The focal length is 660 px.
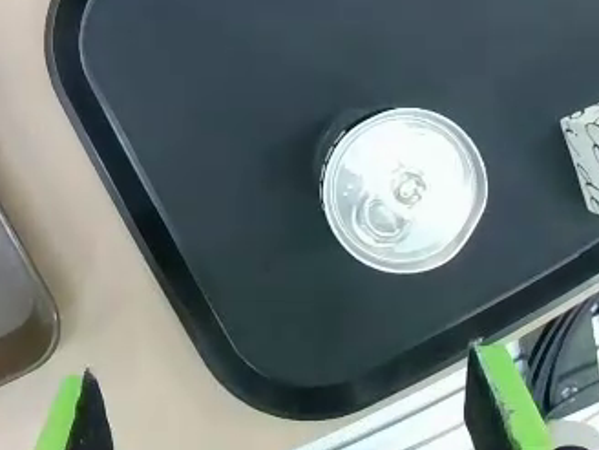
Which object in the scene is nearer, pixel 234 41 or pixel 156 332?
pixel 234 41

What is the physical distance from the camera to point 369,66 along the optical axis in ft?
1.020

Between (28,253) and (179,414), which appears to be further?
(179,414)

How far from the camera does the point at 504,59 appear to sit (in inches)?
12.29

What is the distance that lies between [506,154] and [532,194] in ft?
0.084

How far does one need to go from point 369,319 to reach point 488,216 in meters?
0.080

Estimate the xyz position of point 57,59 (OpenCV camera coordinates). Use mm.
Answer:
(-116, -79, 297)

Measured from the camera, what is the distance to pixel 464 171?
0.208m

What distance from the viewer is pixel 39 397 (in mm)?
345

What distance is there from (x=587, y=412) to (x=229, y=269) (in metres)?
0.369

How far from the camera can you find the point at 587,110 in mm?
316

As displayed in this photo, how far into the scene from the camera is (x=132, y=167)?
0.316 m

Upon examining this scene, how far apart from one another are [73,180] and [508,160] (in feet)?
0.718

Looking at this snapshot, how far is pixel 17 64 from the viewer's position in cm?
30.5

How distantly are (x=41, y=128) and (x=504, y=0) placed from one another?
0.241 metres

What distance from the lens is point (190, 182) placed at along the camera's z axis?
1.046 ft

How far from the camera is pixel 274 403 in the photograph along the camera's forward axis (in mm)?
338

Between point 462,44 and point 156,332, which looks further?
point 156,332

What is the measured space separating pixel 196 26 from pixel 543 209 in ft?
0.649

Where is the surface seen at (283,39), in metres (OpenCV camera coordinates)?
(-0.007, -0.088, 0.307)

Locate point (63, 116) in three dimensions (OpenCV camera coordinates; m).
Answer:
(-0.117, -0.053, 0.311)
